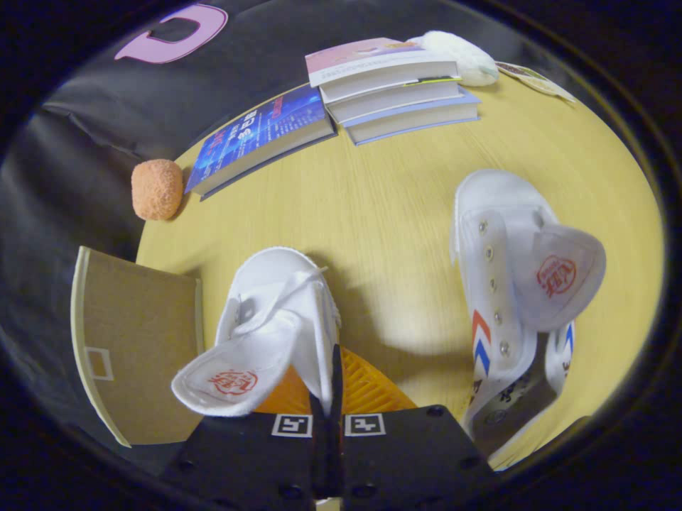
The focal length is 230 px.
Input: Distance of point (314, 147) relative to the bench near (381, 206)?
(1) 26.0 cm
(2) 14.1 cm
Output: (2)
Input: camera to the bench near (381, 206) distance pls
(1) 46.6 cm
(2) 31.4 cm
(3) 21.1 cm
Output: (3)
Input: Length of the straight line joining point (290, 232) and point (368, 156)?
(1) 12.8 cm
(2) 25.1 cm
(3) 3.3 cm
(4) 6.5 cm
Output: (1)
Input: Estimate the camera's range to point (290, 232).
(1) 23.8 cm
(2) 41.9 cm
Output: (1)
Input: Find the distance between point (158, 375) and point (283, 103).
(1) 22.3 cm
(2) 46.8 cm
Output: (2)
